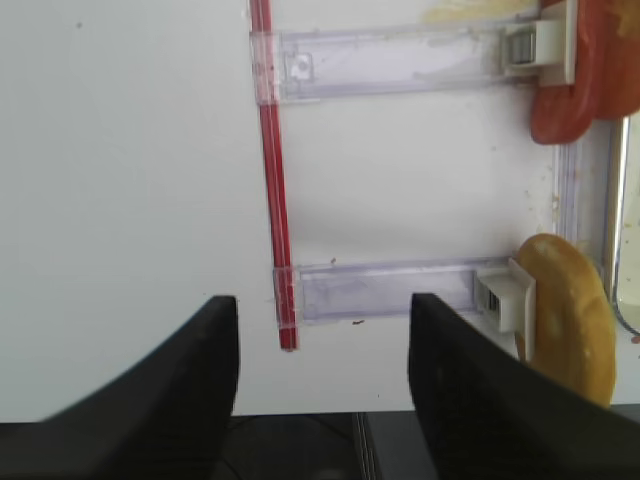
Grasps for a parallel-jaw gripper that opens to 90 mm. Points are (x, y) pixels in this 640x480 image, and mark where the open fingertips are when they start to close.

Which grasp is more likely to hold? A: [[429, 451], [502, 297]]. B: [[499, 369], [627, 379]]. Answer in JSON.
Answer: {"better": "B", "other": "misses"}

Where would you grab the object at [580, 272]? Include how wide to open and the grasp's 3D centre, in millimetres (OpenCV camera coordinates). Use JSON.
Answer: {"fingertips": [[527, 394], [598, 224]], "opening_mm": 88, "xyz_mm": [110, 44, 227]}

